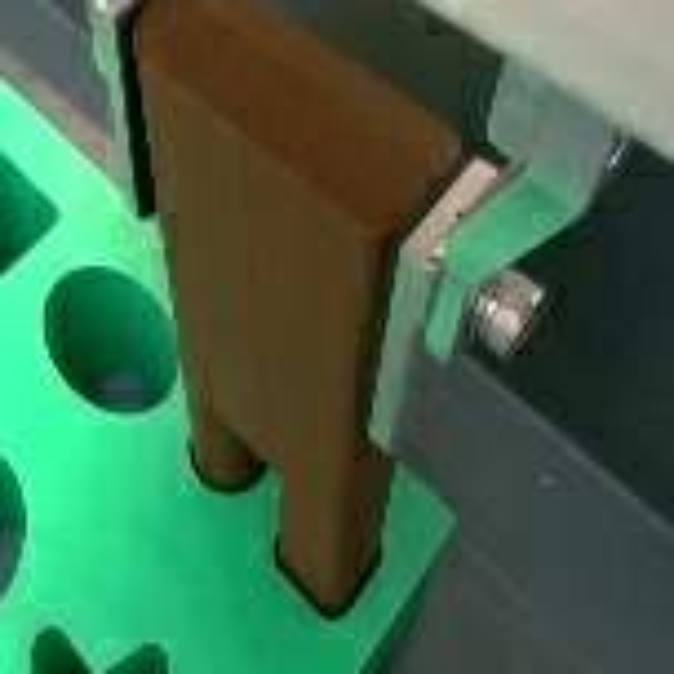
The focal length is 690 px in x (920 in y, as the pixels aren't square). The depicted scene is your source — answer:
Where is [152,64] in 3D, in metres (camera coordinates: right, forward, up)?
(-0.034, 0.127, 0.038)

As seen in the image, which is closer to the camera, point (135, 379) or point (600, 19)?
point (600, 19)

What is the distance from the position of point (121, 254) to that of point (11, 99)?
8.3 cm

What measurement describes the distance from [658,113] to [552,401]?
22.7 cm

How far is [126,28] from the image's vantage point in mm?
134

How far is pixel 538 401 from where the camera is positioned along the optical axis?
294 mm

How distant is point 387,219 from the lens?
0.110m

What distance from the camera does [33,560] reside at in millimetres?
192

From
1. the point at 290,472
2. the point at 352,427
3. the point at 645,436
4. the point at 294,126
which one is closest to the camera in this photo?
the point at 294,126

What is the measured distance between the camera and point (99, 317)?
0.259 metres

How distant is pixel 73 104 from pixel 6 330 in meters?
0.156

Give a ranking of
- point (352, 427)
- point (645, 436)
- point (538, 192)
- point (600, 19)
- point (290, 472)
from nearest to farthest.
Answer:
point (600, 19), point (538, 192), point (352, 427), point (290, 472), point (645, 436)

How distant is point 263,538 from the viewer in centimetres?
20.5

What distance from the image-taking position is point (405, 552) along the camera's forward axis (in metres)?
0.208

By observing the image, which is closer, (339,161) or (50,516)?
(339,161)

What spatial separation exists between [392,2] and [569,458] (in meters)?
0.148

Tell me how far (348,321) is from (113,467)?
0.117m

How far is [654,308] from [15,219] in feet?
0.811

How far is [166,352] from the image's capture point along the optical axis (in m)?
0.253

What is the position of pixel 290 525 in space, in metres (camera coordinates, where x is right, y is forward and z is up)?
(-0.012, 0.183, -0.038)

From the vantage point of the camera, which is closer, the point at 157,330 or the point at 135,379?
the point at 157,330

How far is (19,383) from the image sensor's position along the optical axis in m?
0.219

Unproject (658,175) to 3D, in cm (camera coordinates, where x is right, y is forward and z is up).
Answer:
(9.5, 22.7, 3.6)
